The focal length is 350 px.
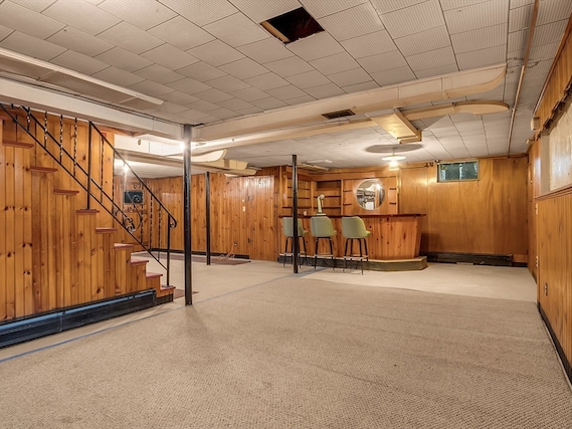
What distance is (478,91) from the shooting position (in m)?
3.32

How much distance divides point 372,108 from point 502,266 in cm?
602

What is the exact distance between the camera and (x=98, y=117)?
3755 mm

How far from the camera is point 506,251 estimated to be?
800cm

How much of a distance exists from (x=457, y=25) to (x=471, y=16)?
0.38 ft

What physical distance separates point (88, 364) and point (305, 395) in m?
1.73

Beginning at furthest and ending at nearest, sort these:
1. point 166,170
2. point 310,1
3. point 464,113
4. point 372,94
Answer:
point 166,170
point 464,113
point 372,94
point 310,1

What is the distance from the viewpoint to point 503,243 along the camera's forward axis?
804 centimetres

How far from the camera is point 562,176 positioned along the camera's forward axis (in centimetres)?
328

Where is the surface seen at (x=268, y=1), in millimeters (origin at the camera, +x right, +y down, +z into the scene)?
(-106, -1301, 2142)

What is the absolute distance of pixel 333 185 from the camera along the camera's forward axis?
10815 mm

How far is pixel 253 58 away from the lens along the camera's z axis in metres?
2.92

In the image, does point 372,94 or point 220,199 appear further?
point 220,199

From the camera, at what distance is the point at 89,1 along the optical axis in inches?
82.0

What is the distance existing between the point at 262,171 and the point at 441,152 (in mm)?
4324

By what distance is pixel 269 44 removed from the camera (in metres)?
2.69

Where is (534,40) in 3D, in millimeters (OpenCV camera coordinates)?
(1832, -1286, 2655)

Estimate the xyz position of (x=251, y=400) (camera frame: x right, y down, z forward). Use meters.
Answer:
(-0.21, 1.15, 2.17)

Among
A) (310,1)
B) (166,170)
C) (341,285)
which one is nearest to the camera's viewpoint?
(310,1)

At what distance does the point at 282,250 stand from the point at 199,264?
209 cm

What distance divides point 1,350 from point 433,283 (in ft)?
18.6

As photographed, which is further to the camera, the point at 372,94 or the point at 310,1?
the point at 372,94

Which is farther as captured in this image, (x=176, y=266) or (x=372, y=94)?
(x=176, y=266)
